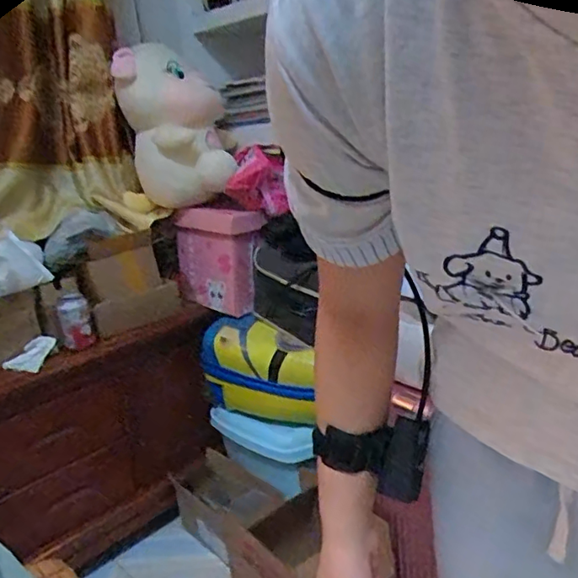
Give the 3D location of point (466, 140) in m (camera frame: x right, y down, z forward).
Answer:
(0.073, -0.061, 0.230)

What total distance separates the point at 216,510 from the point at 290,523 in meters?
0.263

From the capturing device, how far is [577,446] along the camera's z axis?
0.366 m

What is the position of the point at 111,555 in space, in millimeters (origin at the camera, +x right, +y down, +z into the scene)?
(-449, 675, 1419)

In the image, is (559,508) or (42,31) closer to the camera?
(559,508)

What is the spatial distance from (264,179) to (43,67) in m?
0.578

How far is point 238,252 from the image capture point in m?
1.363

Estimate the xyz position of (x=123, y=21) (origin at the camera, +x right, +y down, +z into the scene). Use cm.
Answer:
(-42.3, -68.3, 143.2)

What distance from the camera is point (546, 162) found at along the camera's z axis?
21.6 centimetres

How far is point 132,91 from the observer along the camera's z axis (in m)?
1.261

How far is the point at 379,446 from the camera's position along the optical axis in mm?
494

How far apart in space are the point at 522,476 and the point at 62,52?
1344 mm

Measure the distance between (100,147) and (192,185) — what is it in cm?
24.1

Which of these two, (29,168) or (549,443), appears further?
(29,168)

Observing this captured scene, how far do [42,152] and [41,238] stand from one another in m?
0.217

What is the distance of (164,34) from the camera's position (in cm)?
138.4

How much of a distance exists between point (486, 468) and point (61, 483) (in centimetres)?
110.8

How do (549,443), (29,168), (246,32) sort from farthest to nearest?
(246,32)
(29,168)
(549,443)

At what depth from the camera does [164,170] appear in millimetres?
1436

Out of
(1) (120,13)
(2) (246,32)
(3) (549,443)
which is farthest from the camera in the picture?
(2) (246,32)

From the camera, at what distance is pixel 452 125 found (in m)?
0.230

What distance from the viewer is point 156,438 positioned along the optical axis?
1.434 metres

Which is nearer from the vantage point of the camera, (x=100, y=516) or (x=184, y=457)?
(x=100, y=516)
